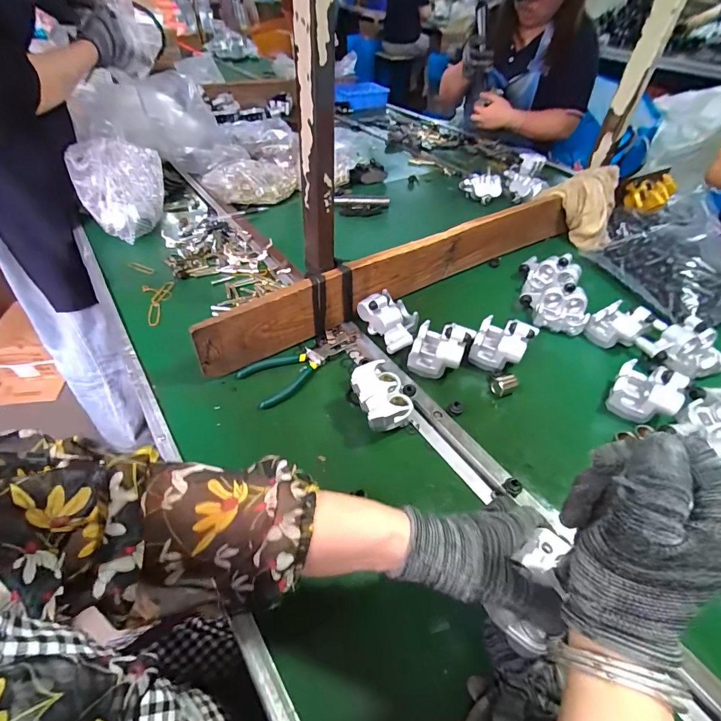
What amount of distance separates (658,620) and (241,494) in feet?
0.785

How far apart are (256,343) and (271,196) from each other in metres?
0.494

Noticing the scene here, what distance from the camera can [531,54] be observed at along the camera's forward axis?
1.206m

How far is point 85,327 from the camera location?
91.2 centimetres

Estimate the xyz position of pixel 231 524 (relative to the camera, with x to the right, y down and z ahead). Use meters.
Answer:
(-0.087, 0.111, 0.272)

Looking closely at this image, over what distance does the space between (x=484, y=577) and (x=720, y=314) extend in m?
0.636

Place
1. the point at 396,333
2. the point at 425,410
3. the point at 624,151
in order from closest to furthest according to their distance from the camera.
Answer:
the point at 425,410 < the point at 396,333 < the point at 624,151

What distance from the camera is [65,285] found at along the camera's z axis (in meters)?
0.844

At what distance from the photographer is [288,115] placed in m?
1.399

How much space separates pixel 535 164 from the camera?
102.8 centimetres

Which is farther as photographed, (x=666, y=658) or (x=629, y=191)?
(x=629, y=191)

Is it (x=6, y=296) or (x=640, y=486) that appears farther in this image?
(x=6, y=296)

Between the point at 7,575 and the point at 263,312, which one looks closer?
the point at 7,575

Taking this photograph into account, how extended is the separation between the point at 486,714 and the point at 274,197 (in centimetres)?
91.0

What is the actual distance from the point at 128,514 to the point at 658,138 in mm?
2021

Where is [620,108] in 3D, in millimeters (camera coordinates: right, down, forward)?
(492, -476, 761)

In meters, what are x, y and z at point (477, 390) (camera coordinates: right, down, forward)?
(0.166, 0.042, 0.572)

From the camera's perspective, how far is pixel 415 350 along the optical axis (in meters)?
0.545

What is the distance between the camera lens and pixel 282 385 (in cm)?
52.6

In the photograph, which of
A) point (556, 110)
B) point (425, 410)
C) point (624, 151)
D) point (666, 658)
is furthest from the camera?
point (556, 110)

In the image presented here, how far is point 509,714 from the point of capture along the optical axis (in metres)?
0.293

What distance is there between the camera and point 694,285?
24.91 inches

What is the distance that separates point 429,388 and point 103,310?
0.738 meters
